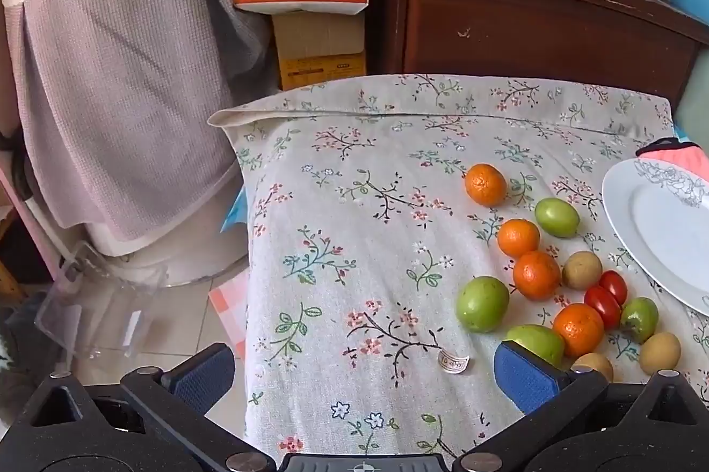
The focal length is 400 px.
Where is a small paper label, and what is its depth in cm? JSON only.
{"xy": [449, 364], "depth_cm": 21.2}
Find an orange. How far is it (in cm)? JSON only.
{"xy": [578, 323], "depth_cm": 20.2}
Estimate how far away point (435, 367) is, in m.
0.211
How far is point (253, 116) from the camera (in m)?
0.380
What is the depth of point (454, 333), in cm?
22.7
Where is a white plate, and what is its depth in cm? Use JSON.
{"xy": [682, 230], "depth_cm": 28.3}
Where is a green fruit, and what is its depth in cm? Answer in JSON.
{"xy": [482, 301], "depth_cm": 21.4}
